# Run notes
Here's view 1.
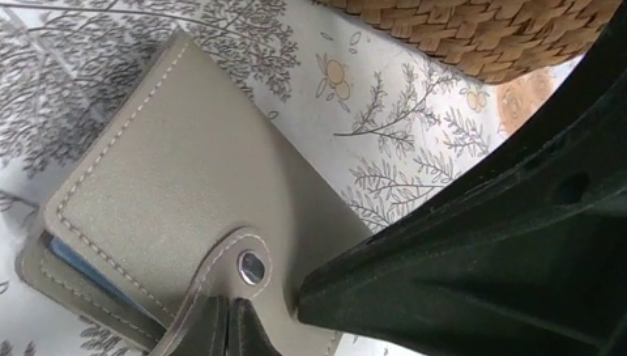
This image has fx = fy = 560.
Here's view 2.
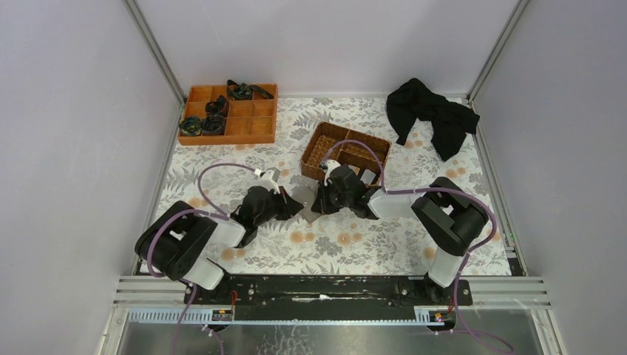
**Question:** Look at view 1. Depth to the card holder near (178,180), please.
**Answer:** approximately 147 mm

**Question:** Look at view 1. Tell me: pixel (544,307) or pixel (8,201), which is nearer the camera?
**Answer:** pixel (8,201)

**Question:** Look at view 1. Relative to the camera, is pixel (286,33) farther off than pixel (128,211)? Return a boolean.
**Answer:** true

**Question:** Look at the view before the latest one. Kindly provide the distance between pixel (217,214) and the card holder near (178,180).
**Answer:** approximately 15 mm

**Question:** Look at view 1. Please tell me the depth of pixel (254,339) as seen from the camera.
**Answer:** approximately 107 mm

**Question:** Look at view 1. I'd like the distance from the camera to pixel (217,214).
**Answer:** approximately 154 mm

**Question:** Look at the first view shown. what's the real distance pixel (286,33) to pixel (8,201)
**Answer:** approximately 119 mm

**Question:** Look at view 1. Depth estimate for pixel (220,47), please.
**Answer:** approximately 188 mm

